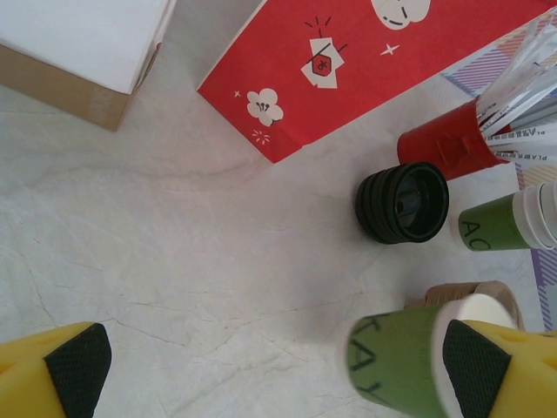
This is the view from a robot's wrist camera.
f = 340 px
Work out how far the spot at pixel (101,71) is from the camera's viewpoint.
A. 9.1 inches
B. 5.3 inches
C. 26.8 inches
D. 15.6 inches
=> A
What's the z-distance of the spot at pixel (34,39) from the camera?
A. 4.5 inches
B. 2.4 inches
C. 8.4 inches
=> C
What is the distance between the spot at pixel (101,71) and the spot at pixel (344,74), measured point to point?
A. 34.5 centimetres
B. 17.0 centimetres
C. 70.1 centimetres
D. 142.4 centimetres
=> B
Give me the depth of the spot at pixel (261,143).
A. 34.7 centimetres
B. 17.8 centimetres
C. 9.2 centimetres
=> A
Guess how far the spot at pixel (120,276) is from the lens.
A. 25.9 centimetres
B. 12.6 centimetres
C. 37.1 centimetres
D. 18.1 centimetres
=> A
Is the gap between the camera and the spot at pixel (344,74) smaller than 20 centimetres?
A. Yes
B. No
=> B
